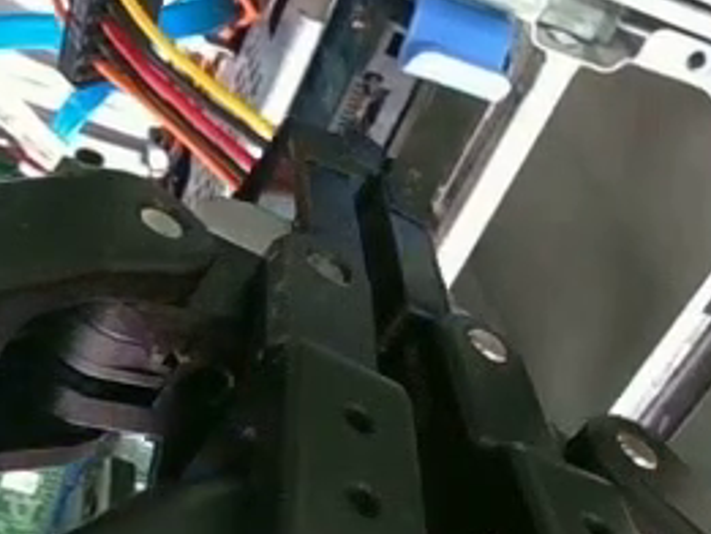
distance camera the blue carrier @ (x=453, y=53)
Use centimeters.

16.5

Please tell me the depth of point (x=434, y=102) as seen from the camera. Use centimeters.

17.8

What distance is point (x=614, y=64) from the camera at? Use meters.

0.174

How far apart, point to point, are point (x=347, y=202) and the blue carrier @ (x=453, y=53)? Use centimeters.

3.4

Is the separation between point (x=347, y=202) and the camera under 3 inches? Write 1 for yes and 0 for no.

0

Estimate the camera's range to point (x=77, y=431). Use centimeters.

10.9

